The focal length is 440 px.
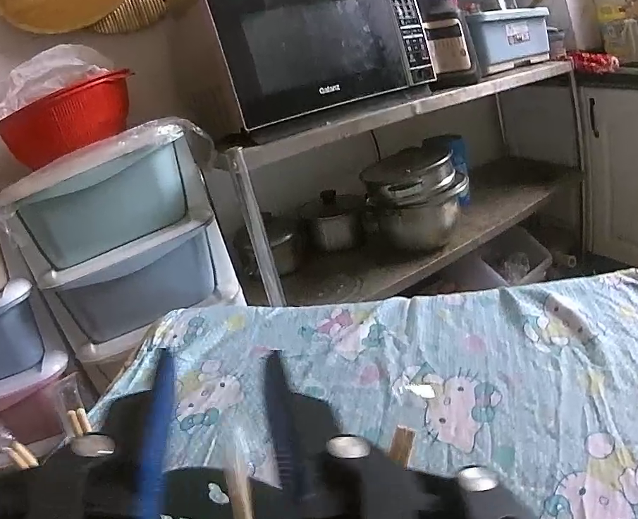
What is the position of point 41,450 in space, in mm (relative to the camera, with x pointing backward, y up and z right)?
(-682, -399, -538)

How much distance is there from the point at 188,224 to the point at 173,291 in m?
0.12

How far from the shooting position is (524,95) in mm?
1367

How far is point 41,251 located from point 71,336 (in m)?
0.18

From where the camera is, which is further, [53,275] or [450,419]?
[53,275]

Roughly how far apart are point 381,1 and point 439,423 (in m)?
0.78

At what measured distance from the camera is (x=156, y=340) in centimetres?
60.1

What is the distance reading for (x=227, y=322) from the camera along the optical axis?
2.043 ft

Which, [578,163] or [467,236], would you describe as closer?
[467,236]

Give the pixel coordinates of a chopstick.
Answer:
(242, 507)

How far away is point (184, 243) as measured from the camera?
0.72 metres

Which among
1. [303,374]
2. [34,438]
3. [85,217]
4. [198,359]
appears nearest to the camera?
[303,374]

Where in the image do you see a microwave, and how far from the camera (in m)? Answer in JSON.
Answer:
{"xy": [321, 48], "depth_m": 0.740}

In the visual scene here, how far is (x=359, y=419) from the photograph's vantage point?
1.340 feet

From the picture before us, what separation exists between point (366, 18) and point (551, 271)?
83.5 centimetres

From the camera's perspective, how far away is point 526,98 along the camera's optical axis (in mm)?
1359

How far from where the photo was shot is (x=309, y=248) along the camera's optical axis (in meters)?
1.11

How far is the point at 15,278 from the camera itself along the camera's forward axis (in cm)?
64.4

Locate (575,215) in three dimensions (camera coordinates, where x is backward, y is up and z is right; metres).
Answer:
(-1.328, 0.146, 0.919)
